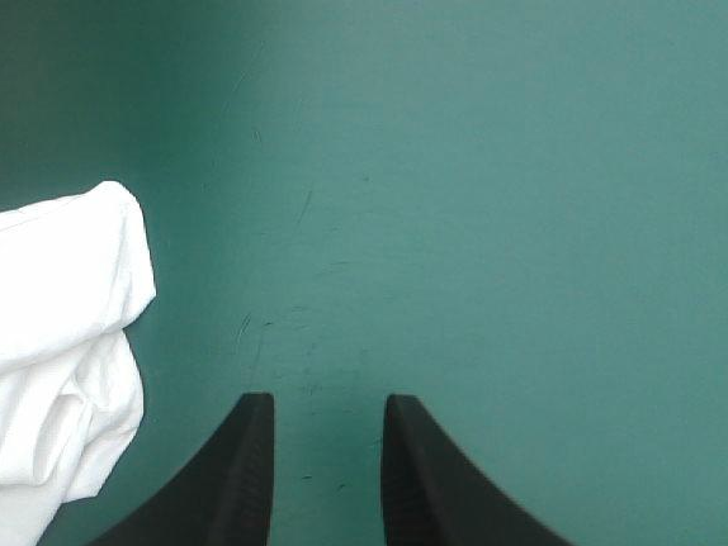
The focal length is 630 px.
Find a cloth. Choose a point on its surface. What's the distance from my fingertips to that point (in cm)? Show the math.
Where the fingertips would meet: at (327, 439), depth ≈ 12.2 cm
Cloth: at (31, 292), depth ≈ 36.4 cm
Ahead = object depth - fingertip depth = 36.4 - 12.2 = 24.2 cm
Right of the fingertips ≈ -16.8 cm
Down from the fingertips ≈ -2.2 cm
Distance = sqrt(ahead^2 + right^2 + down^2) = sqrt(24.2^2 + (-16.8)^2 + (-2.2)^2) = 29.5 cm
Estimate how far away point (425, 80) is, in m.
0.394
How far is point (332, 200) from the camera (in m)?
0.381
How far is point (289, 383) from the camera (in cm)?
36.0
